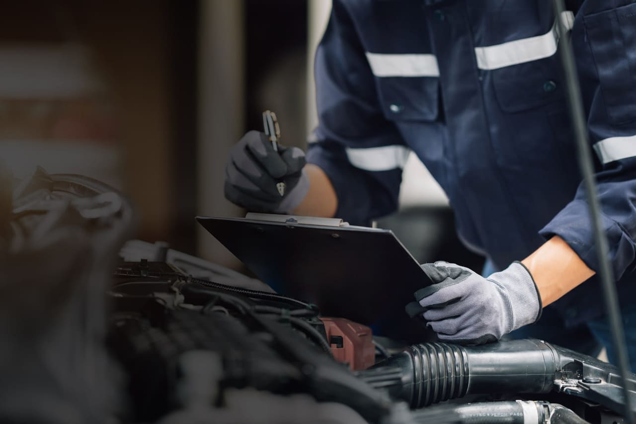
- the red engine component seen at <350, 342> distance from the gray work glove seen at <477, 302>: 161 mm
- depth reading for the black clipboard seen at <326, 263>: 1032 mm
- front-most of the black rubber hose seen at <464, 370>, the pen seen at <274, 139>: The black rubber hose
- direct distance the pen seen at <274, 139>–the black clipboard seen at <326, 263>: 286 mm
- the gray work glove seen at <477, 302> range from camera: 1041 mm
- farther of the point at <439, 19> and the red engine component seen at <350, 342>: The point at <439, 19>
